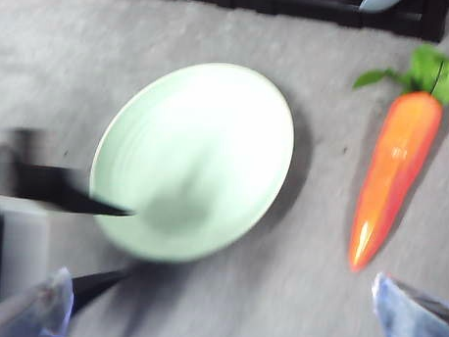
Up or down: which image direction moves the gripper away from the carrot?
Down
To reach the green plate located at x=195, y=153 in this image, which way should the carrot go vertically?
Down
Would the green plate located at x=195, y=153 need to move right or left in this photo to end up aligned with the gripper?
Right
